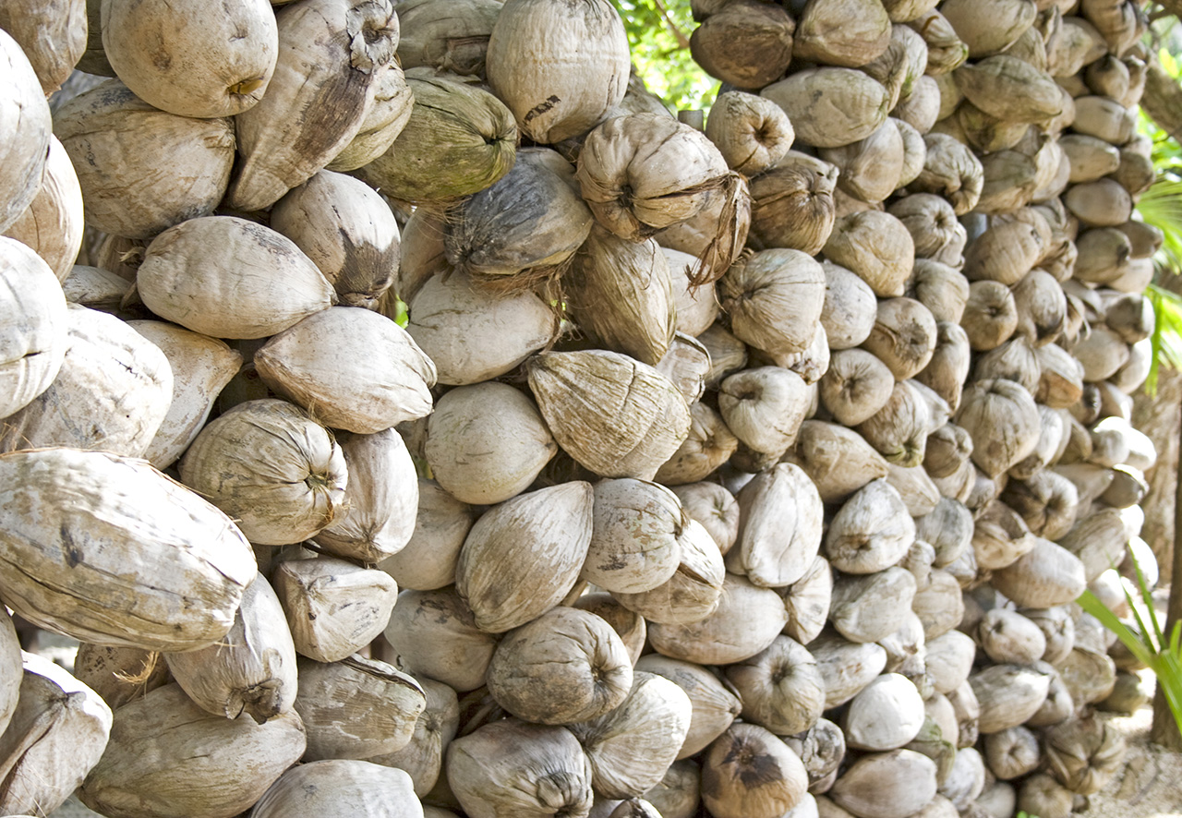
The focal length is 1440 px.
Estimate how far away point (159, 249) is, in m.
1.731
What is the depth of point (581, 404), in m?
2.119
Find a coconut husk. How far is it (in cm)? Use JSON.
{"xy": [832, 102], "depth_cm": 258.3}
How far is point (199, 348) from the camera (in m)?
1.746
